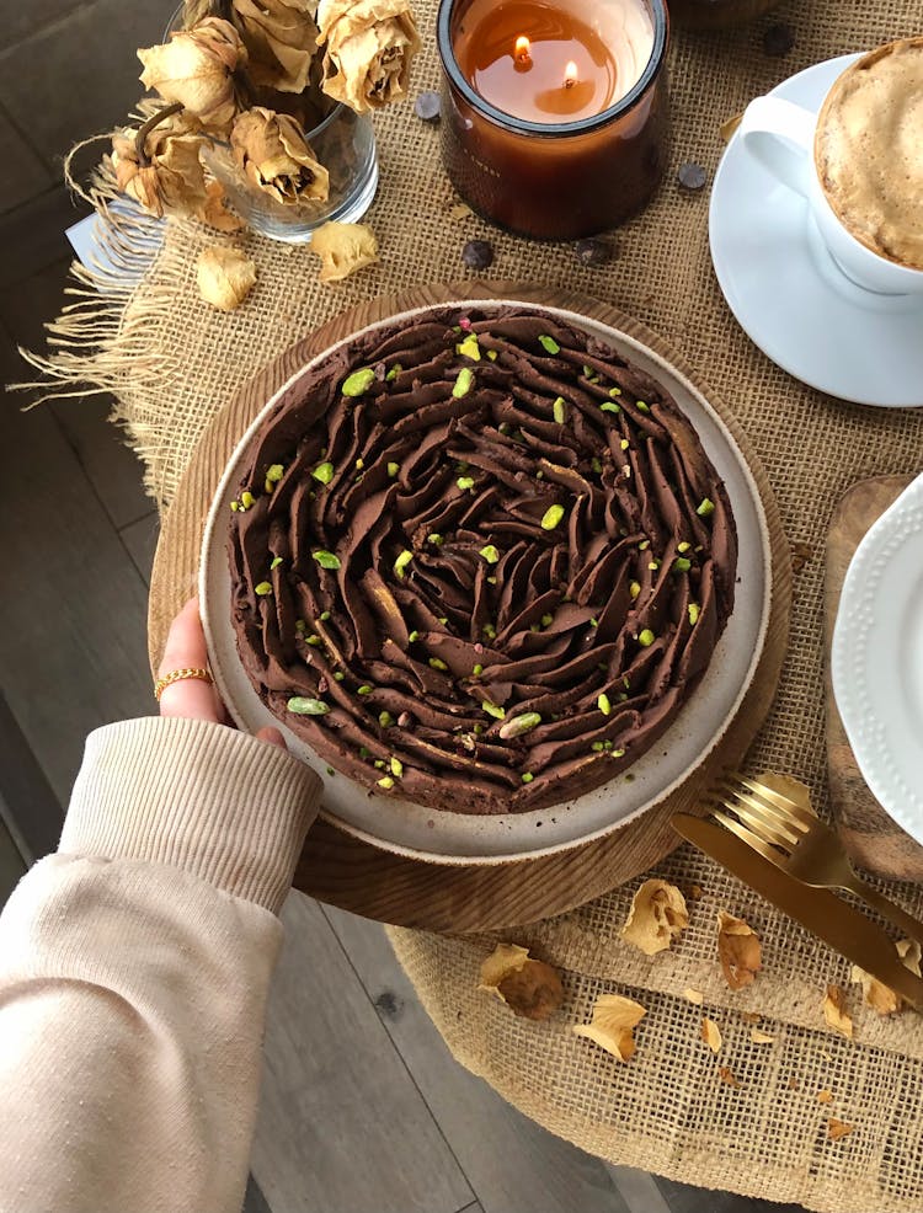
Operator: Is the white plate at pixel (598, 801)'s width under 110mm?
[1] Yes [2] No
Robot: 2
Operator: Can the hand, opened 200mm, get around the round wood platter?
[1] No [2] Yes
Robot: 1
Operator: How wide must the gripper open to fit around the chocolate cake?
[1] 624mm [2] 216mm [3] 367mm [4] 127mm
Robot: 2
Operator: What's the depth of the chocolate cake in this frame?
[1] 502mm [2] 753mm [3] 335mm [4] 1127mm
Robot: 2
